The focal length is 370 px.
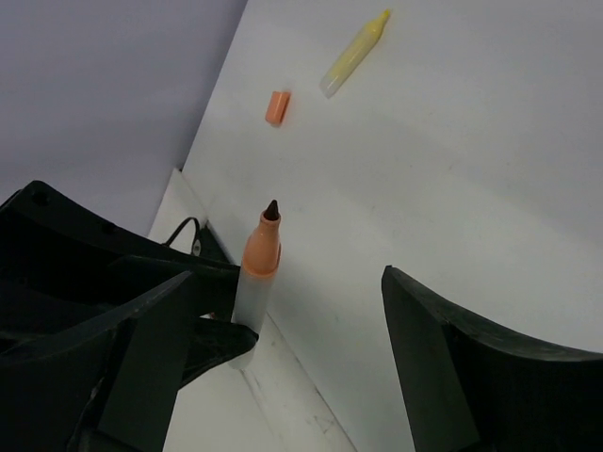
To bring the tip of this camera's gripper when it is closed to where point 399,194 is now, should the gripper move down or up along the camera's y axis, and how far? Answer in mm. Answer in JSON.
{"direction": "up", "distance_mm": 50}

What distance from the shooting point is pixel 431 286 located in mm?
305

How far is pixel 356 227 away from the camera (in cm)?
37.2

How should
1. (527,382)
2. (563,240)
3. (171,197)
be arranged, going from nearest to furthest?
(527,382) < (563,240) < (171,197)

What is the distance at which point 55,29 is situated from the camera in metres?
0.509

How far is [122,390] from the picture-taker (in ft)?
0.284

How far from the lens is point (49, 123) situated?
1.867 feet

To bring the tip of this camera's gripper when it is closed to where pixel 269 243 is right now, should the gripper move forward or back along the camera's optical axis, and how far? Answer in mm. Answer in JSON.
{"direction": "back", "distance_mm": 22}

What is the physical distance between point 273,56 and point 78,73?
297 millimetres

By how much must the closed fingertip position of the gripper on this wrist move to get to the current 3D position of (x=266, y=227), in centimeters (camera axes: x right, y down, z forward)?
(-0.7, -2.0, -2.8)

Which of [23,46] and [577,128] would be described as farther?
[23,46]

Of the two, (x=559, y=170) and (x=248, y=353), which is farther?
(x=559, y=170)

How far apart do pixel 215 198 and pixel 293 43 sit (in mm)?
259

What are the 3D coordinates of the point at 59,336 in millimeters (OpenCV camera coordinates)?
(-56, 25, 85)

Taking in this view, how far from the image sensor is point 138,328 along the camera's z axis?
3.72 inches

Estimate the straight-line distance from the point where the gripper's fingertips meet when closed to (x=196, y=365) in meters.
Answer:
0.063

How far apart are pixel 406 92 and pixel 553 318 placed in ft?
0.730

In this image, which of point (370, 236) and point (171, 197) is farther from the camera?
point (171, 197)

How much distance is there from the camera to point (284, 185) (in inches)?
18.43

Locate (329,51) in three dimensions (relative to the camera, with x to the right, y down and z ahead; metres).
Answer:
(0.030, -0.206, 0.430)

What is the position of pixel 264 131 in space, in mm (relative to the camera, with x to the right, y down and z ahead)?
(-54, -134, 513)

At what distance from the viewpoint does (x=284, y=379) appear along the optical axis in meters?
0.421

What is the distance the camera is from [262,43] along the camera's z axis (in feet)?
1.774

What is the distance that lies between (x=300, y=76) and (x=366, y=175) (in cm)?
18.2

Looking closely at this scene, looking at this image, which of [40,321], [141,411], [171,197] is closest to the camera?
[141,411]

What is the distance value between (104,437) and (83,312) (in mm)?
92

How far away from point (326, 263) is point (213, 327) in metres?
0.248
